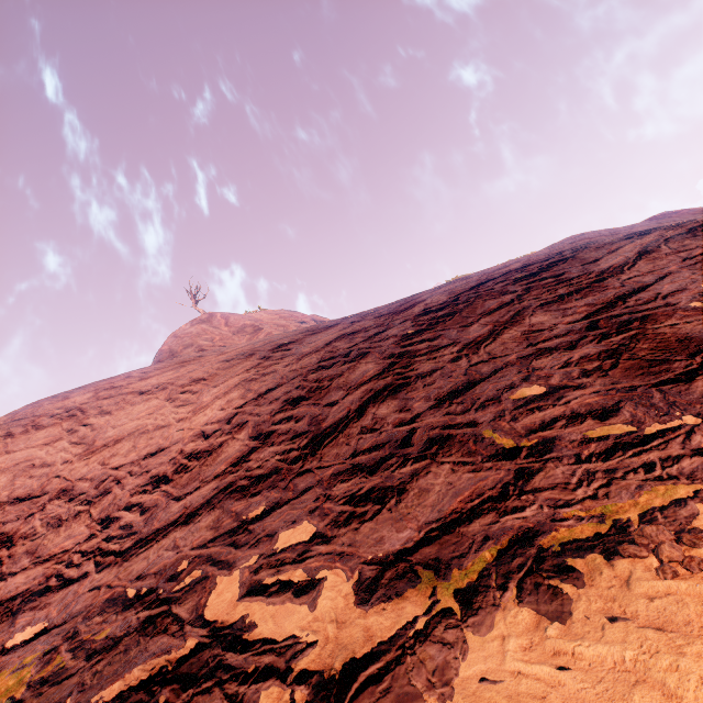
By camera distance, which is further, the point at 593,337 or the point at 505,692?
the point at 593,337

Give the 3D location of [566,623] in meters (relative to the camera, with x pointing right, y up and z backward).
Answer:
(1.02, -1.30, -1.68)

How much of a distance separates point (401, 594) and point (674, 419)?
2.48 metres

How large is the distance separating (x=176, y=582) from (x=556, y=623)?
12.5ft

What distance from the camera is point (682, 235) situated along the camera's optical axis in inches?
257

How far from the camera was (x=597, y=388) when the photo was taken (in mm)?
3584

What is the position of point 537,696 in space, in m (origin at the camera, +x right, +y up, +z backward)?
(0.75, -1.39, -1.42)

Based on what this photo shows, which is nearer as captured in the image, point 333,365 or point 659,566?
point 659,566

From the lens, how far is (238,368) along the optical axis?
10.8m

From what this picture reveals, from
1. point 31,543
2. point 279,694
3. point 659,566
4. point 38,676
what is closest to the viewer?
point 659,566

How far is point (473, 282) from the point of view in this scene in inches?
380

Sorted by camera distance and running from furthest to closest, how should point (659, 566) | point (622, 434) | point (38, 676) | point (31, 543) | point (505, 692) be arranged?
point (31, 543), point (38, 676), point (622, 434), point (659, 566), point (505, 692)

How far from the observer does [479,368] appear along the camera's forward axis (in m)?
5.23

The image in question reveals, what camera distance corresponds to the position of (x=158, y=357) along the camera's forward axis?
79.8 feet

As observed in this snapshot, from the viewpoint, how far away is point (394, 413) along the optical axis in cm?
519

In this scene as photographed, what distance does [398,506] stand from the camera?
337cm

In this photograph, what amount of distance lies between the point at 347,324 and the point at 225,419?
4736 millimetres

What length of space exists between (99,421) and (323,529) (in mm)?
10112

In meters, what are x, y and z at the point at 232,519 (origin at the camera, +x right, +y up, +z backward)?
(-1.59, -2.23, -4.68)

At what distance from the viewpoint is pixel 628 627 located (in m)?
1.49

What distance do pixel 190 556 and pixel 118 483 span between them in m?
4.29

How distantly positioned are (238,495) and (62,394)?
13473mm
